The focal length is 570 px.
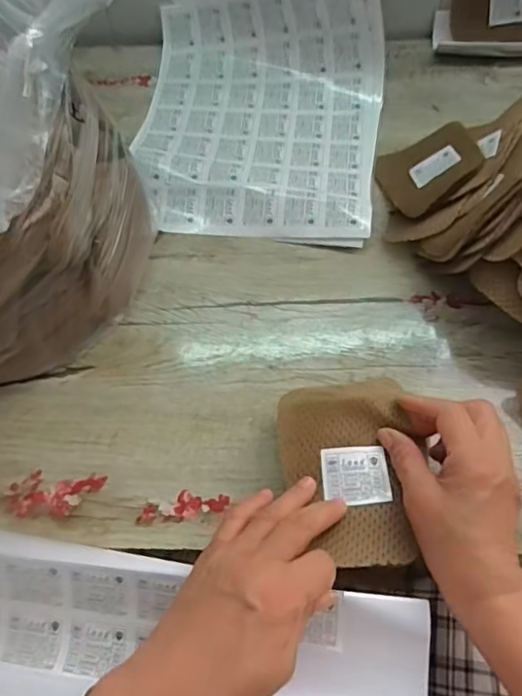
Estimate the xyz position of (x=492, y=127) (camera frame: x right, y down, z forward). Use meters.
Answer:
(0.220, -0.209, 0.539)

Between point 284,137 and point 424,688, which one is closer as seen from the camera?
point 424,688

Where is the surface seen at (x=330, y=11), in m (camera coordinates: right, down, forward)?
(0.075, -0.364, 0.617)

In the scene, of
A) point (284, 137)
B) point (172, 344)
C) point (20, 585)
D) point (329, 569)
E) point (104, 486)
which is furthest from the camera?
point (284, 137)

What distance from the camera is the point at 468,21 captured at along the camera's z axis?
675mm

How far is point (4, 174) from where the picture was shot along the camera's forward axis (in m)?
0.300

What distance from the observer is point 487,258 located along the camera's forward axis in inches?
17.72

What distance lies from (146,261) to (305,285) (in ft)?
0.490

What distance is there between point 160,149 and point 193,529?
0.400 m

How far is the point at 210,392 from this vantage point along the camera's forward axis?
47.6 centimetres

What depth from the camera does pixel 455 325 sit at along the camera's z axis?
0.498 meters

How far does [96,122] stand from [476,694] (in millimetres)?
494

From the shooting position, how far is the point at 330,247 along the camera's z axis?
544 millimetres

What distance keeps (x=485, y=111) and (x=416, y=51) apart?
0.456 ft

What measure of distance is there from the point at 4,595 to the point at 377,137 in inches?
21.64

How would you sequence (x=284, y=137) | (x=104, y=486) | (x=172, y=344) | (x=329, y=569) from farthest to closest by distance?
(x=284, y=137)
(x=172, y=344)
(x=104, y=486)
(x=329, y=569)

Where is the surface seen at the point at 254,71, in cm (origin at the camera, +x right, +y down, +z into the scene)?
(-0.8, -32.9, 68.0)

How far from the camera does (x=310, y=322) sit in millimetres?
507

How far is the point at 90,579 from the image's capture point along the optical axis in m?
0.374

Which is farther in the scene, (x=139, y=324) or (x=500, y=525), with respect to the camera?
(x=139, y=324)

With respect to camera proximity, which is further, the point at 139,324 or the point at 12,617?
the point at 139,324

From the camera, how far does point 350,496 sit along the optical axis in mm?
385

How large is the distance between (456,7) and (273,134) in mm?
276
